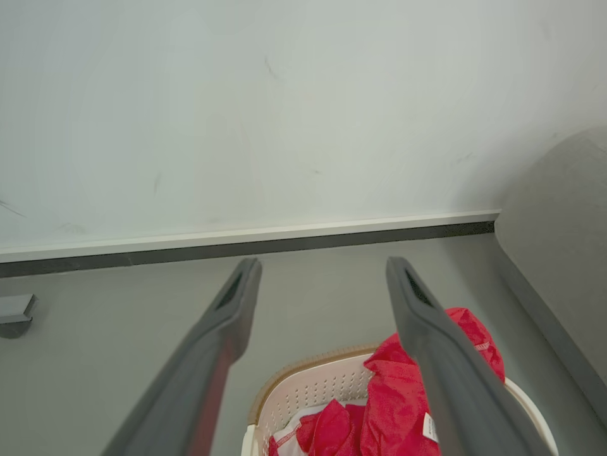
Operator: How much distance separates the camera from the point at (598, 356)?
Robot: 38.5 cm
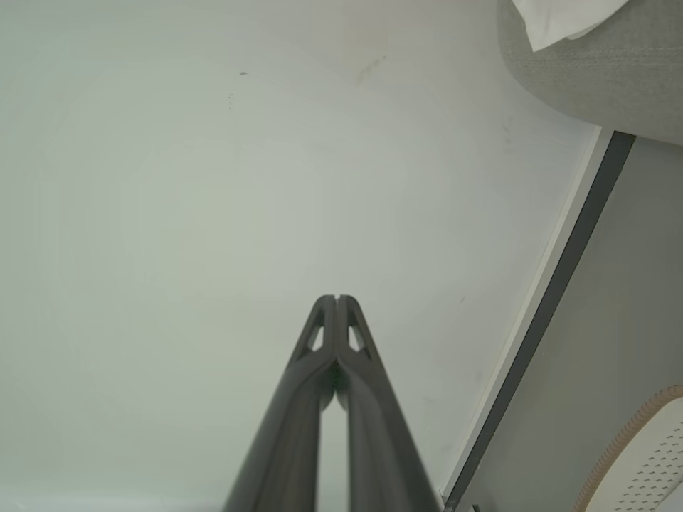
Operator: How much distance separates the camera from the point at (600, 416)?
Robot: 54.7 cm
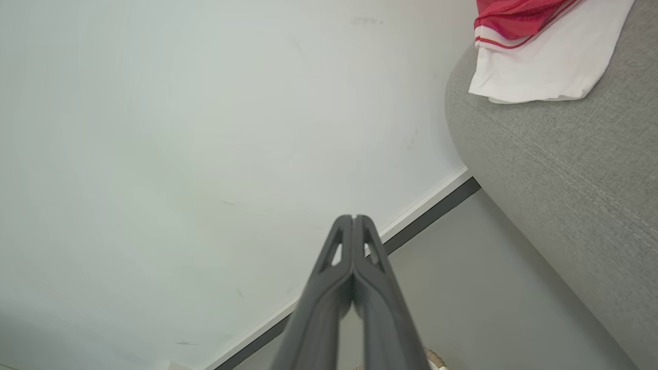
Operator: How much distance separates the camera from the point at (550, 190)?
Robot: 22.9 cm
